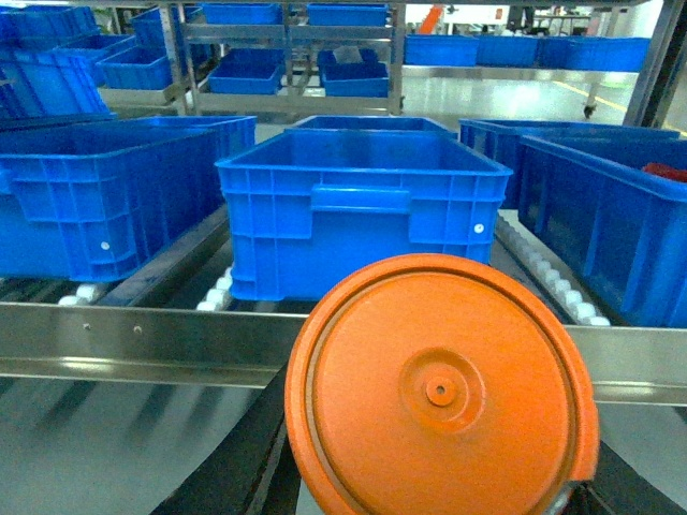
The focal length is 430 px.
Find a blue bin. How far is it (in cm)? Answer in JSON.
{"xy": [609, 217], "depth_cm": 53.0}
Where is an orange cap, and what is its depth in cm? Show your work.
Pixel: (440, 399)
Opposite edges: (287, 384), (590, 384)
Size in pixels = 590 - 287 = 303 px
Actual size: about 4.7 cm
Distance from the camera = focal length * actual size / size in pixels = 430 * 4.7 / 303 = 6.7 cm
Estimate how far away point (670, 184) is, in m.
0.416
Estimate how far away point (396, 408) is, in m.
0.065
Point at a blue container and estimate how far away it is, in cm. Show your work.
Pixel: (356, 201)
Opposite edges: (230, 216), (497, 209)
Size in pixels = sqrt((497 - 230)^2 + (216 - 209)^2) = 267 px
Actual size: about 28.8 cm
Distance from the camera = focal length * actual size / size in pixels = 430 * 28.8 / 267 = 46.4 cm
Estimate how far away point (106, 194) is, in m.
0.515
